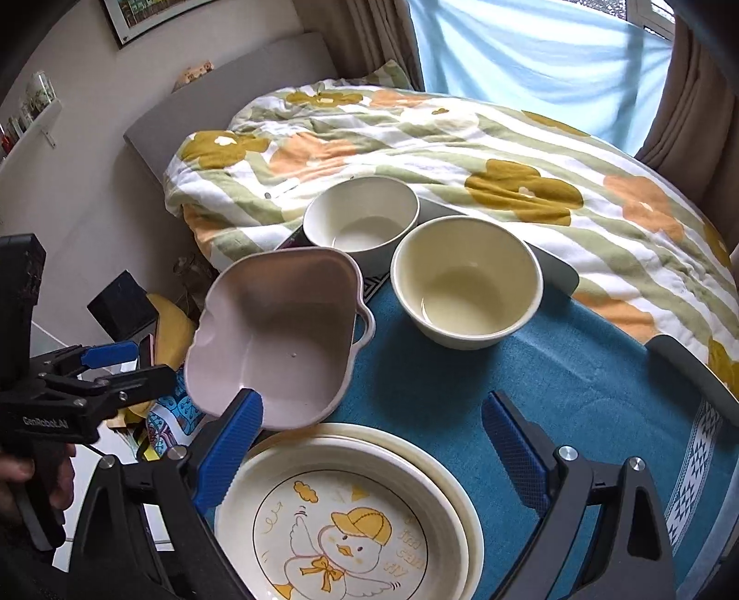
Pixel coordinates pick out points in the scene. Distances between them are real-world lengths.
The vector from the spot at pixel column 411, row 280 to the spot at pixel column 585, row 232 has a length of 0.48m.
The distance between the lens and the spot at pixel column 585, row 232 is 0.44m.
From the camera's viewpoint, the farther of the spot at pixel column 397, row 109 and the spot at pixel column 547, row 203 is the spot at pixel column 397, row 109.
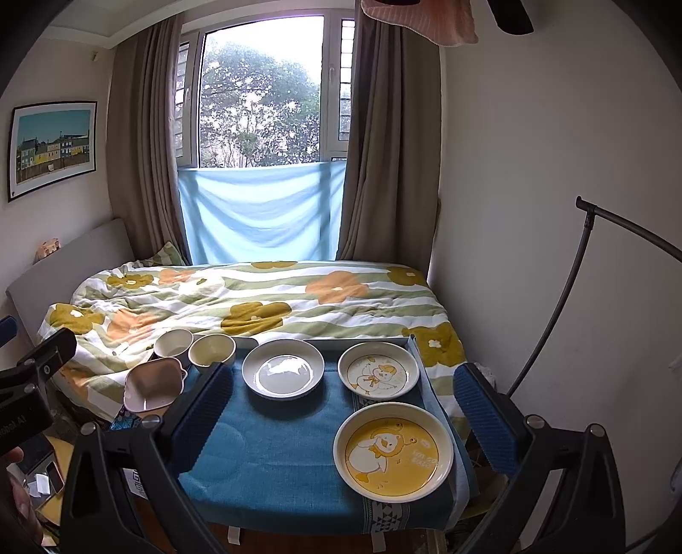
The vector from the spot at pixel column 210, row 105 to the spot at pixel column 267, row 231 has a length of 1.02m.
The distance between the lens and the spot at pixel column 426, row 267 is 1.57m.
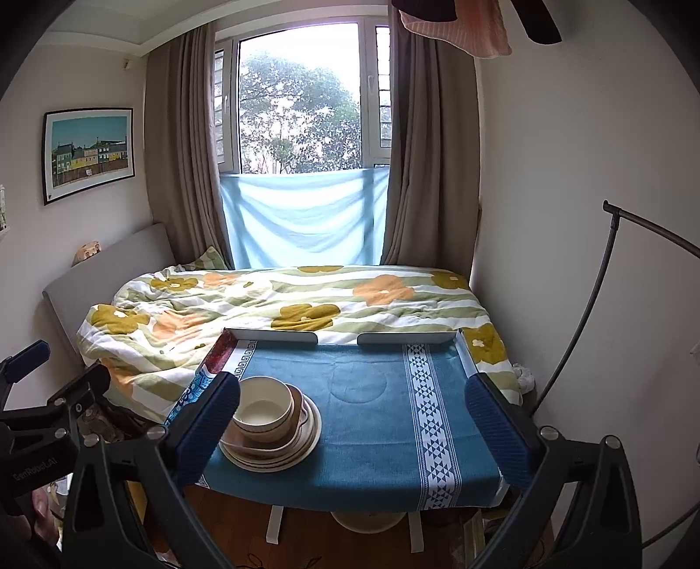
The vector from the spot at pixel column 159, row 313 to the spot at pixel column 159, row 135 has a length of 1.27m.
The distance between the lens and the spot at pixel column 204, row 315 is 1.16m.
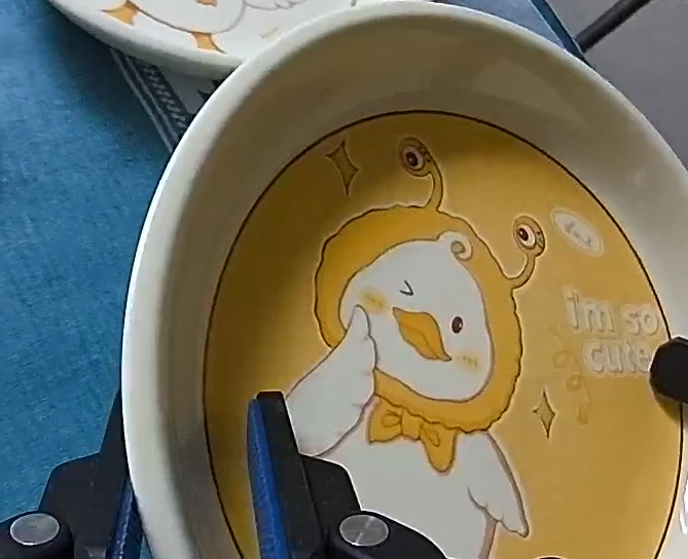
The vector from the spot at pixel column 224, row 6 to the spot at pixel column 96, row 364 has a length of 0.15m.
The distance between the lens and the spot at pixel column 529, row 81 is 0.18m.
